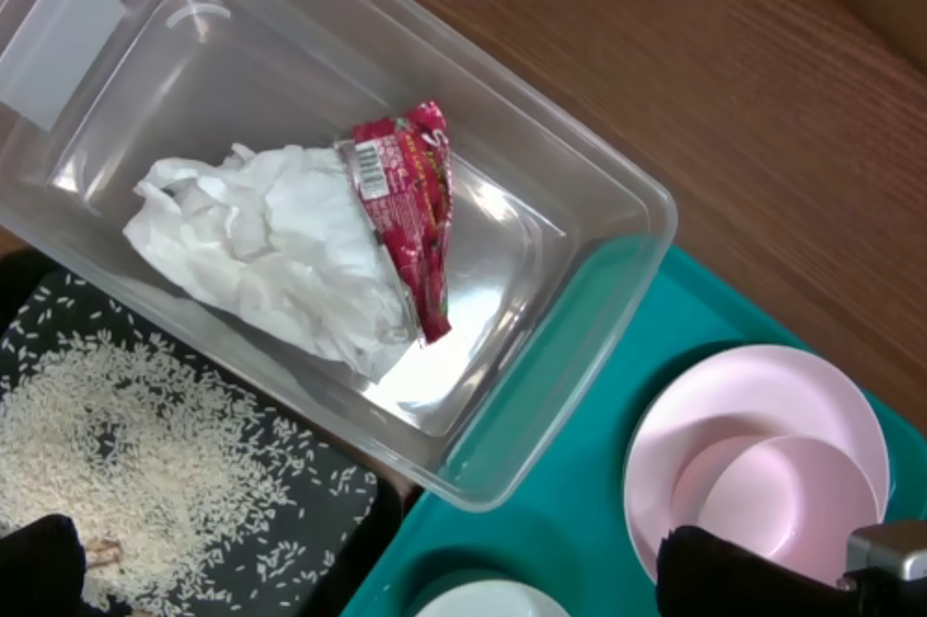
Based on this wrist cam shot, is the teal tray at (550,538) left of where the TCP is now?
No.

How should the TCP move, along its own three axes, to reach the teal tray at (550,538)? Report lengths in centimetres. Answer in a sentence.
It's 11.7 centimetres right, 22.5 centimetres down and 23.1 centimetres forward.

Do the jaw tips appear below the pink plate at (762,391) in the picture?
Yes.

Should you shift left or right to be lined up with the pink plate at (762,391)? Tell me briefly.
The pink plate at (762,391)? right.

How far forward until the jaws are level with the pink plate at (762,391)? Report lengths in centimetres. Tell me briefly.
Roughly 27.4 centimetres.

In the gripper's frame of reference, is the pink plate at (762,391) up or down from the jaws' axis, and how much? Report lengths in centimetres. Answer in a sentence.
It's 13.7 centimetres down.

